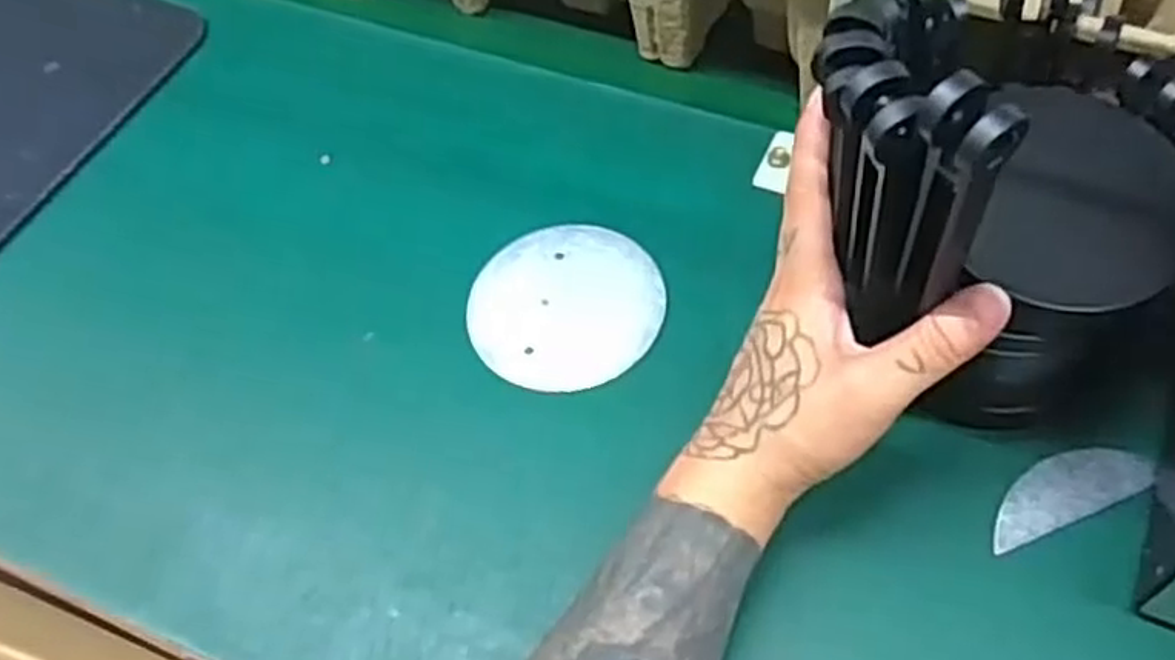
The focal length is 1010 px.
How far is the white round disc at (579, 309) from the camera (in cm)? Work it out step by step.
Endpoints: (465, 309), (668, 309)
Real span ≈ 9.8 cm
Span in the image = 668 - 465 = 203 px
Depth = focal length * real span / span in the image = 1010 * 9.8 / 203 = 48.8 cm
